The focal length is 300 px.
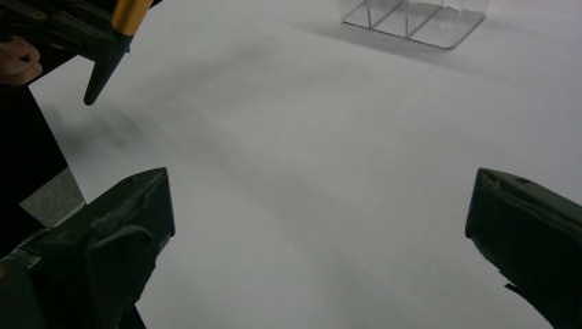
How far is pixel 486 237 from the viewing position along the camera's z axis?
0.080 meters

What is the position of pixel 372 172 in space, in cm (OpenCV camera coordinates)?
(5.7, 0.5, 20.6)

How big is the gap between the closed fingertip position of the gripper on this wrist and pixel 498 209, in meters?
0.058

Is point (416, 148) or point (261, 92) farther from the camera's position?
point (261, 92)

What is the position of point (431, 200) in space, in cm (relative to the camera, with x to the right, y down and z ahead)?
(8.7, 2.3, 18.2)

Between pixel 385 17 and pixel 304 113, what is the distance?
4.79 inches

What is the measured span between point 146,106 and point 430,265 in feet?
1.053

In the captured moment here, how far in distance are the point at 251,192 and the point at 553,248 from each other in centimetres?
18.3

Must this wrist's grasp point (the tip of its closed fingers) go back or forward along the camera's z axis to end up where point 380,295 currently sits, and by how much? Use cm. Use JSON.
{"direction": "forward", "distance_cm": 4.8}

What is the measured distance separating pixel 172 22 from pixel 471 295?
1.623ft

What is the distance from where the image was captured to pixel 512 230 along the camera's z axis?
7.2 centimetres

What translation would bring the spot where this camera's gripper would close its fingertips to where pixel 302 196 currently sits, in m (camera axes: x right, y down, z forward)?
(0.000, 0.016, 0.098)

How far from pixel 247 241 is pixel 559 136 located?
0.208 metres

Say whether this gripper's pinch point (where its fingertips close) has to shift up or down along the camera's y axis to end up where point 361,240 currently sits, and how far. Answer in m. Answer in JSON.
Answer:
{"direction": "down", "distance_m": 0.040}

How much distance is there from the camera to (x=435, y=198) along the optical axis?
0.183 m

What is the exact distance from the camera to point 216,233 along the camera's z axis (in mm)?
213

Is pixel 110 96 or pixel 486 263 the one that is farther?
pixel 110 96

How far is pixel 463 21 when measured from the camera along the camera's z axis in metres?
0.236

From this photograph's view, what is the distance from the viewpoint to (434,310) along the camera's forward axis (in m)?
0.150

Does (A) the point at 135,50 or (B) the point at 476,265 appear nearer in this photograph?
(B) the point at 476,265

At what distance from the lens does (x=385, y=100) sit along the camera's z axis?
0.241m

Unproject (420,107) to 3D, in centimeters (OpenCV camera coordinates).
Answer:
(9.9, -4.3, 22.7)

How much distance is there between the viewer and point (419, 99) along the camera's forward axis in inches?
9.13

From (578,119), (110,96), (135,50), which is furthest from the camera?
(135,50)

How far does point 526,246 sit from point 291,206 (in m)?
0.150

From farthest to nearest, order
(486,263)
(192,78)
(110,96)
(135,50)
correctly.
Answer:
(135,50) → (110,96) → (192,78) → (486,263)

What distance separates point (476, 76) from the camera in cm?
22.9
